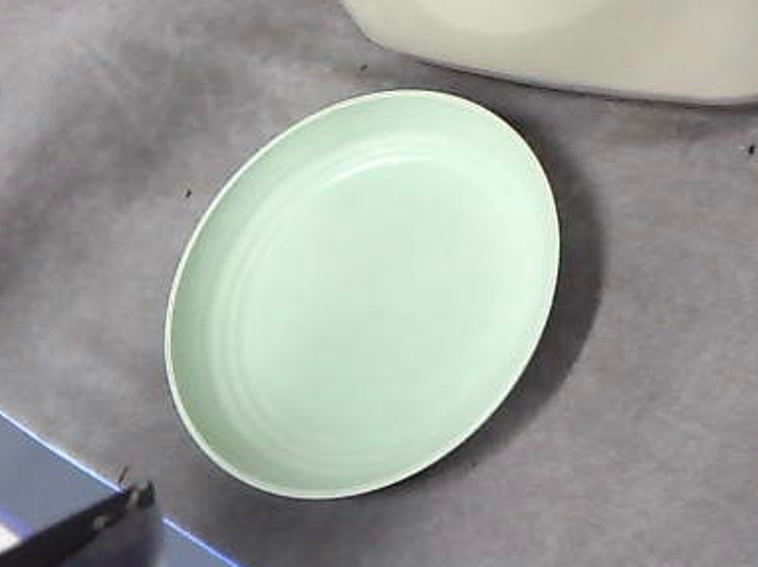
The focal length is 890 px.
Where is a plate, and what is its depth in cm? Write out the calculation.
Pixel: (366, 286)
Endpoints: (229, 472), (497, 115)
Size in the image = sqrt((497 - 229)^2 + (472 - 115)^2) = 446 px
Actual size: about 19.9 cm
Distance from the camera = focal length * actual size / size in the image = 890 * 19.9 / 446 = 39.7 cm
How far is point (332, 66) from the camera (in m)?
0.496
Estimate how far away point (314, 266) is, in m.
0.442
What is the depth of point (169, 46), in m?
0.555
